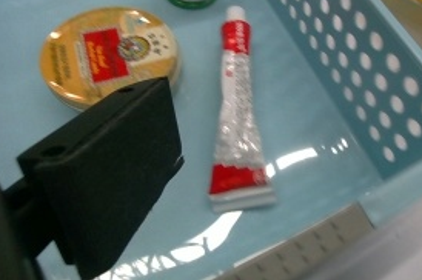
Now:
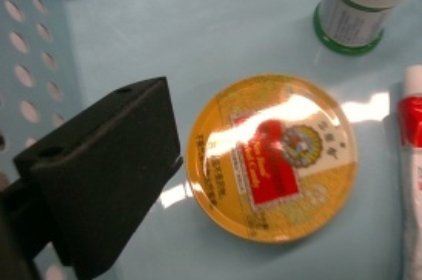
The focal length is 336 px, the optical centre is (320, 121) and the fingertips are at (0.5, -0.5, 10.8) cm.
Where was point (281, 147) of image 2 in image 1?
[118, 49]
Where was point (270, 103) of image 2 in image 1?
[111, 24]
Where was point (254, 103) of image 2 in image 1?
[99, 24]
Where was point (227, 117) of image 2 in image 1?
[76, 32]
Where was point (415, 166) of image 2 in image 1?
[224, 62]
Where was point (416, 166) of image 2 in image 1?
[225, 62]
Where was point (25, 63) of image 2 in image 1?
out of view
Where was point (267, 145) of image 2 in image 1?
[107, 48]
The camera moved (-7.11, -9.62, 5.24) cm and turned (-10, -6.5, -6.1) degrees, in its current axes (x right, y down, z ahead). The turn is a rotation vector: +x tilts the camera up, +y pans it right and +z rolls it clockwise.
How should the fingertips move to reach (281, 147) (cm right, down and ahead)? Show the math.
In image 1: (118, 49)
Lens distortion: small
With the camera's turn undone = (118, 49) rotated by (10, 6.5, 6.1) degrees = (169, -29)
Shift in y = -29 - 147 = -176 px
Pixels from centre = -29 - 121 = -150 px
Depth = (focal length × move down - pixels from centre × move ahead) / shift = (336 × (-9.62) - (-150) × 5.24) / (-176) = (-3232.32 - (-786)) / (-176) = -2446.32 / (-176) = 13.9 cm
Right of the camera = (x - centre x) × depth / focal length = (281 - 320) × 13.9 / 336 = -1.6 cm
Down from the camera = (y - centre y) × depth / focal length = (147 - 121) × 13.9 / 336 = 1.1 cm
Offset = (right, down, depth) - fingertips = (-1.6, 1.1, 13.9) - (0.5, -0.5, 10.8) = (-2.1, 1.6, 3.1) cm
Between the fingers? no
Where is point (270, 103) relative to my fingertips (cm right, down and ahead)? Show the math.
In image 1: (111, 24)
Lens distortion: small
With the camera's turn undone = (111, 24) rotated by (10, 6.5, 6.1) degrees = (162, -56)
Shift in y = -56 - 103 = -159 px
Pixels from centre = -56 - 121 = -177 px
Depth = (focal length × move down - pixels from centre × move ahead) / shift = (336 × (-9.62) - (-177) × 5.24) / (-159) = (-3232.32 - (-927.48)) / (-159) = -2304.84 / (-159) = 14.5 cm
Right of the camera = (x - centre x) × depth / focal length = (270 - 320) × 14.5 / 336 = -2.2 cm
Down from the camera = (y - centre y) × depth / focal length = (103 - 121) × 14.5 / 336 = -0.8 cm
Offset = (right, down, depth) - fingertips = (-2.2, -0.8, 14.5) - (0.5, -0.5, 10.8) = (-2.7, -0.3, 3.7) cm
Between the fingers? no
